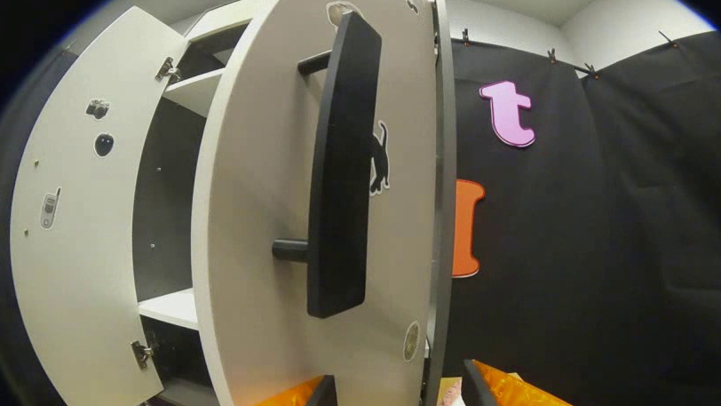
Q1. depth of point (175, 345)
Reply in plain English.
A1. Somewhere near 460 mm.

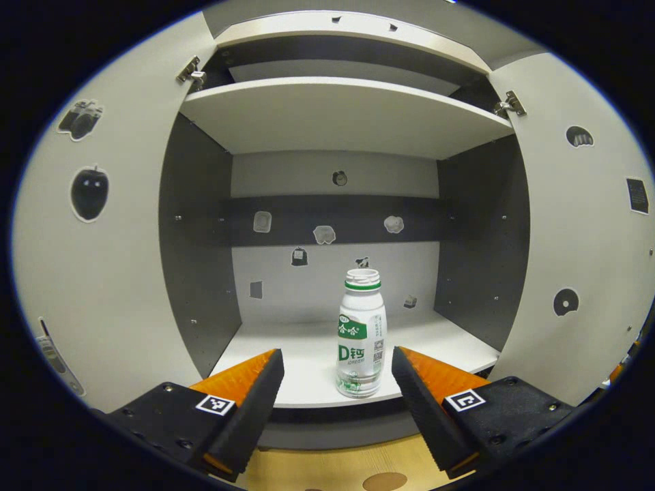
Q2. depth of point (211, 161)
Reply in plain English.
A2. Somewhere near 321 mm.

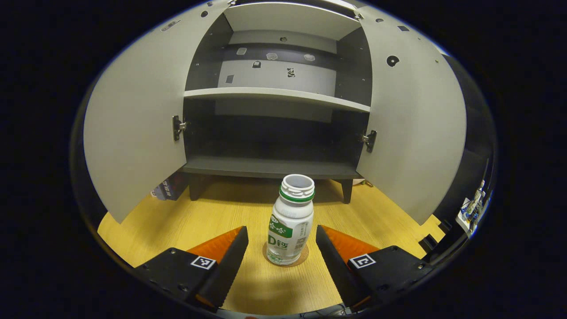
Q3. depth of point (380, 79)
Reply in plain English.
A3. Somewhere near 228 mm.

